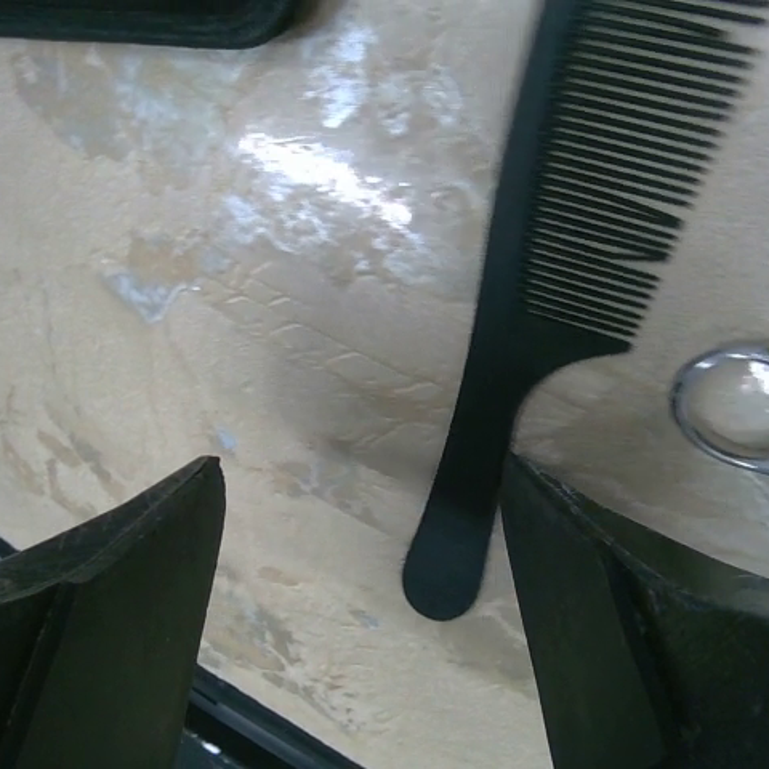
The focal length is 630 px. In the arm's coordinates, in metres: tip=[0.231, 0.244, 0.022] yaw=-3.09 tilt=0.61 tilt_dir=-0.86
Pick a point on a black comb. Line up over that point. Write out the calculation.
Black comb: pixel (630, 92)
Going straight down, the gripper lands at: (385, 442)
Error right in the image ≈ 0.047 m
Error up in the image ≈ 0.081 m
Image right, in the arm's axes = (cos(yaw), sin(yaw)) = (cos(-3.09), sin(-3.09)) = (-0.999, -0.052)
Image up, in the arm's axes = (-sin(yaw), cos(yaw)) = (0.052, -0.999)
Move = error right × image right + error up × image up = 0.047 × (-0.999, -0.052) + 0.081 × (0.052, -0.999) = (-0.043, -0.083) m
Goal = tip + move = (0.231, 0.244) + (-0.043, -0.083) = (0.188, 0.161) m
Length of the move = √((-0.043)² + (-0.083)²) = 0.093 m
Already lined up (within 0.02 m)? 0.093 ≥ 0.02, so no
